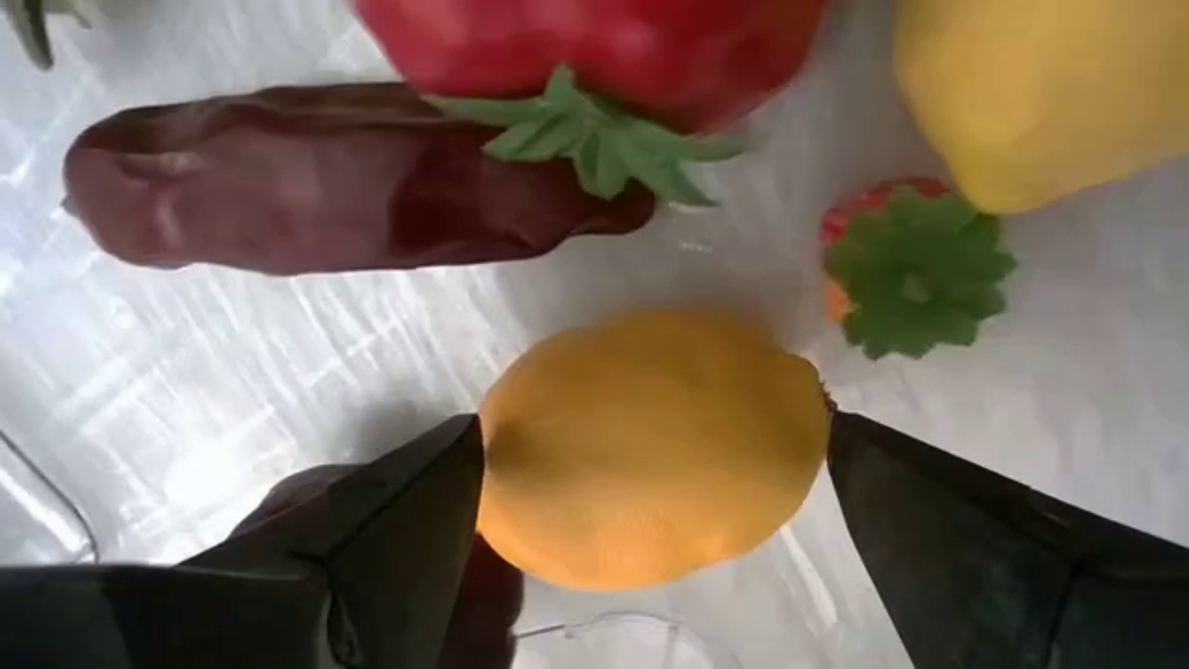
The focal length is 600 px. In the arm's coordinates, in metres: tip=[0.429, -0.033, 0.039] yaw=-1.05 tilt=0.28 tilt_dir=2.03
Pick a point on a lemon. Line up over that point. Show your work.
Lemon: pixel (651, 452)
Where the gripper would land: (656, 445)
Offset right in the image ≈ 0.001 m
Offset up in the image ≈ 0.005 m
Image right, in the arm's axes = (cos(yaw), sin(yaw)) = (cos(-1.05), sin(-1.05)) = (0.498, -0.867)
Image up, in the arm's axes = (-sin(yaw), cos(yaw)) = (0.867, 0.498)
Move = offset right × image right + offset up × image up = 0.001 × (0.498, -0.867) + 0.005 × (0.867, 0.498) = (0.005, 0.002) m
Target = tip + move = (0.429, -0.033) + (0.005, 0.002) = (0.434, -0.031) m
Length of the move = √(0.005² + 0.002²) = 0.005 m
Lined up before the move (within 0.02 m)? 0.005 < 0.02, so yes
